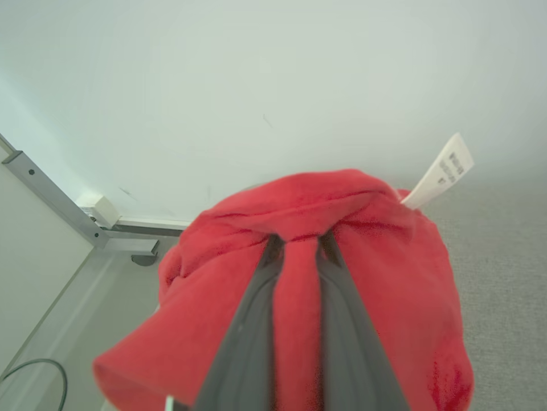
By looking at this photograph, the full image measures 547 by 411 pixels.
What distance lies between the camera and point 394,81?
37.7cm

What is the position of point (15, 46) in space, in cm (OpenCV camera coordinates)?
(-46.4, -28.6, 51.1)

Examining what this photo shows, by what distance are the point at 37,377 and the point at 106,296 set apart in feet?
0.69

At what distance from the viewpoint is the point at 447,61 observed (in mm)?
341

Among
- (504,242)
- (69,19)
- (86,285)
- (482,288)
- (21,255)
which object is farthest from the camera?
(86,285)

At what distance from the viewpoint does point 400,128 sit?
1.365ft

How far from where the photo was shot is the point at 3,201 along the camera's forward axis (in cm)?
59.0

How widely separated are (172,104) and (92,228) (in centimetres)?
48.5

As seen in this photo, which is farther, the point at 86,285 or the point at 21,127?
the point at 86,285

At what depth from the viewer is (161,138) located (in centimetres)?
56.6

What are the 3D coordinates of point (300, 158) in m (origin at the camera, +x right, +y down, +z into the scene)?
(0.050, -0.086, 0.507)

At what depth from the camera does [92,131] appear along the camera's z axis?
1.973ft

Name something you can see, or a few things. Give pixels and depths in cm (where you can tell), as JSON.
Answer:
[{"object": "white tag", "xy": [444, 170]}, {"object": "metal frame rail", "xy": [50, 200], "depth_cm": 67.4}, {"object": "garment", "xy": [387, 274]}]

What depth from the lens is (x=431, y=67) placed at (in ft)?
1.15

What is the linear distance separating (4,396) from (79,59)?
27.40 inches

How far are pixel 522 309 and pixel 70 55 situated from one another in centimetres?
70.6

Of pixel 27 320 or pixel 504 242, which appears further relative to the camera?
pixel 27 320

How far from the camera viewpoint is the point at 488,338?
0.604 feet
